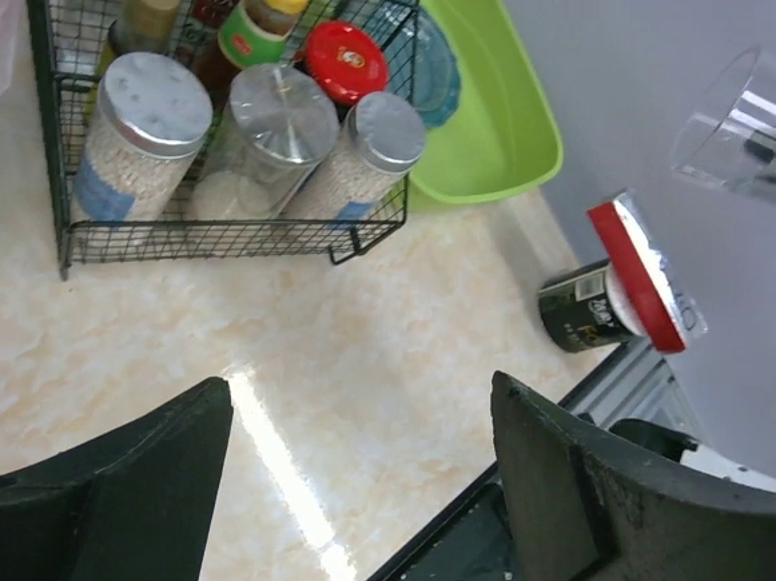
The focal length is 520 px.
required lateral move for the grain jar at column 382, row 136: Right.
the red-lidded jar at column 343, row 59 lateral offset from jaws: Left: 1.2 centimeters.
